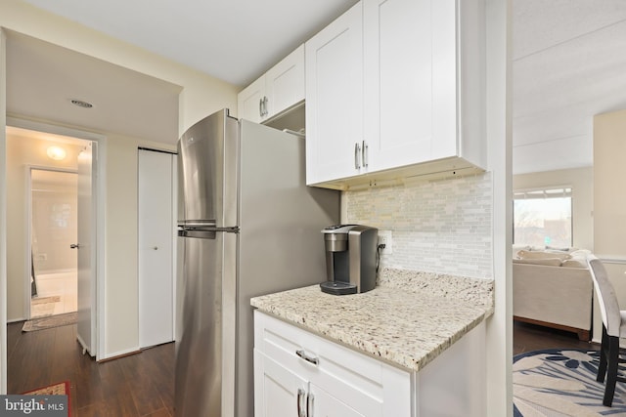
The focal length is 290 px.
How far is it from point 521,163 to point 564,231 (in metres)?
2.34

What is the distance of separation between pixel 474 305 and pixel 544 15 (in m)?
1.74

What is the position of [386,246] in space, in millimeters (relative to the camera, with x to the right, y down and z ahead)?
(406, 210, 1566)

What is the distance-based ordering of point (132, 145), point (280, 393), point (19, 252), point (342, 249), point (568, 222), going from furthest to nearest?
point (568, 222) > point (19, 252) > point (132, 145) > point (342, 249) > point (280, 393)

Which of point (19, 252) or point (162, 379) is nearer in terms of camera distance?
point (162, 379)

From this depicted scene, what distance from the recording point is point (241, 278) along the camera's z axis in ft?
4.32

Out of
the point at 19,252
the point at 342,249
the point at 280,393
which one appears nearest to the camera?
the point at 280,393

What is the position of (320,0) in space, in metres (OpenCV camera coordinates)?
(0.04, -1.02, 1.39)

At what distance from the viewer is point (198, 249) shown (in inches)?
57.7

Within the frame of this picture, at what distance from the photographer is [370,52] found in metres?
1.24

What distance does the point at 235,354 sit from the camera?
4.31ft

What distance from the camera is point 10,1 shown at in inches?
54.1

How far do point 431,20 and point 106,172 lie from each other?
3.11 metres

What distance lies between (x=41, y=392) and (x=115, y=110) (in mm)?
2229

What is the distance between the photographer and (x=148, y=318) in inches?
120

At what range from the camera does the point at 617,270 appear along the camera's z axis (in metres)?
2.91

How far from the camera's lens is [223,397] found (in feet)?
4.31

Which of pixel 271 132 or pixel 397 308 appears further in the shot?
pixel 271 132

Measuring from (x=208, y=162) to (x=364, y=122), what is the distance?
0.78 m

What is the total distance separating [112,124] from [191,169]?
1764 mm

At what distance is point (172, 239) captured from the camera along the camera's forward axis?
129 inches

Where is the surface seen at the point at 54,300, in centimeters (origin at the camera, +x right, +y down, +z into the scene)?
(-399, 142, 440)

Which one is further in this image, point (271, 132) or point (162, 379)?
point (162, 379)
